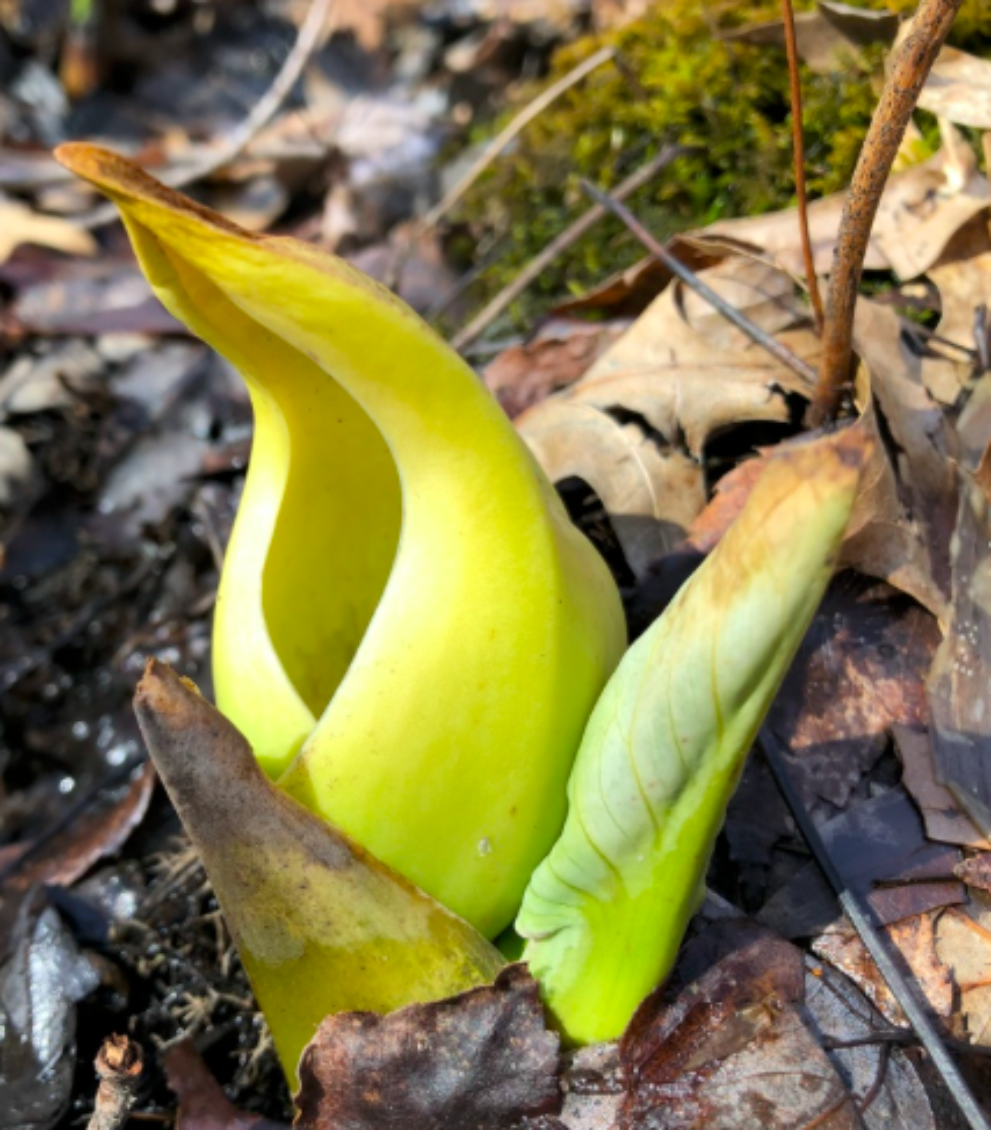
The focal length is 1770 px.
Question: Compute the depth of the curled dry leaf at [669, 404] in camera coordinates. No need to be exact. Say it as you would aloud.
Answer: thirteen inches

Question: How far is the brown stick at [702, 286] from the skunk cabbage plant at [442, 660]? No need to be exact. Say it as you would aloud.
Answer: five inches

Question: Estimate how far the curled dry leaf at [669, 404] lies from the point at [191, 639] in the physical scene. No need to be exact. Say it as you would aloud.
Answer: five inches

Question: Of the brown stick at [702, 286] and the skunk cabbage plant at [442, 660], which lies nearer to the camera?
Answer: the skunk cabbage plant

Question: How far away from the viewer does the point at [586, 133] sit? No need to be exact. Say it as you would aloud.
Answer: sixteen inches

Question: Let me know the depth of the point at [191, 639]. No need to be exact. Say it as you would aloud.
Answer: sixteen inches

